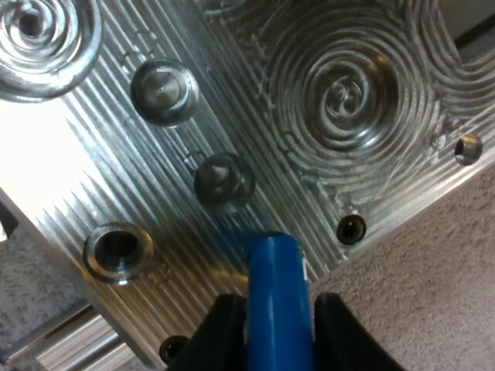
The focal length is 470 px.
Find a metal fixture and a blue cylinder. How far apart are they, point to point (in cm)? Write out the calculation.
Metal fixture: pixel (164, 86), depth ≈ 12.8 cm
Blue cylinder: pixel (279, 313), depth ≈ 10.7 cm
Offset in the image plane ≈ 6.4 cm
Depth offset = 12.8 - 10.7 = 2.1 cm
Distance = sqrt(offset in the image plane^2 + depth offset^2) = sqrt(6.4^2 + 2.1^2) = 6.7 cm
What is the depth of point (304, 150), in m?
0.142
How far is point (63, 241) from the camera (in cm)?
13.3
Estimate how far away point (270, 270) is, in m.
0.123
